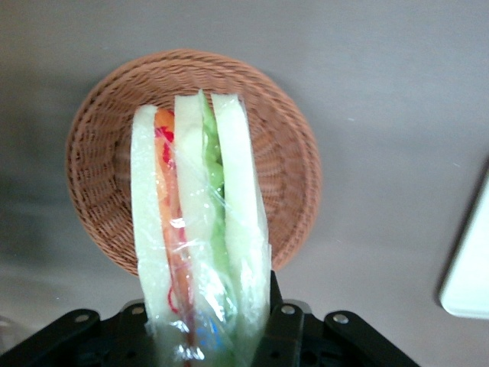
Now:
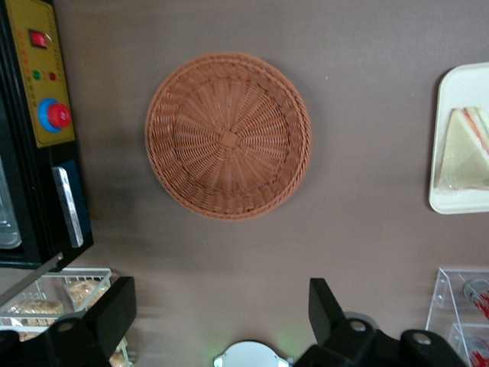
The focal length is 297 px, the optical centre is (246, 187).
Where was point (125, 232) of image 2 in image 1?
[26, 272]
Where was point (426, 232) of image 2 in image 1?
[426, 329]
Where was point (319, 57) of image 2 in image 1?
[348, 88]
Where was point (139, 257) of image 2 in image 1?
[44, 306]
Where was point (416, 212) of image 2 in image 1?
[421, 305]
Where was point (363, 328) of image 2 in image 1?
on the gripper
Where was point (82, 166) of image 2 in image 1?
out of view
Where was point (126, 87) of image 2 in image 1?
[47, 69]
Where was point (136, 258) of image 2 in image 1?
[39, 307]
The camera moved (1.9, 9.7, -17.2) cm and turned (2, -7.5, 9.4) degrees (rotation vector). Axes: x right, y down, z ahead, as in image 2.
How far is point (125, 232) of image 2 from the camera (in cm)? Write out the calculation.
Same point in image 1: (26, 272)
Lens distortion: small
Corrected for the turn = (26, 272) rotated by (-2, 7.5, -9.4) degrees = (95, 306)
Parallax in y = 306 - 232 = 74 px
Pixels from centre = 306 - 187 = 119 px
Depth = (focal length × move down - pixels from centre × move ahead) / parallax = (297 × 9.7 - 119 × (-17.2)) / 74 = (2880.9 - (-2046.8)) / 74 = 4927.7 / 74 = 66.6 cm
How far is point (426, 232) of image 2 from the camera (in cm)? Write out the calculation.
Same point in image 1: (426, 329)
Lens distortion: small
Corrected for the turn = (426, 329) rotated by (-2, 7.5, -9.4) degrees = (513, 319)
Parallax in x = 513 - 426 = 87 px
Pixels from centre = 513 - 246 = 267 px
Depth = (focal length × move right - pixels from centre × move ahead) / parallax = (297 × 1.9 - 267 × (-17.2)) / 87 = (564.3 - (-4592.4)) / 87 = 5156.7 / 87 = 59.3 cm
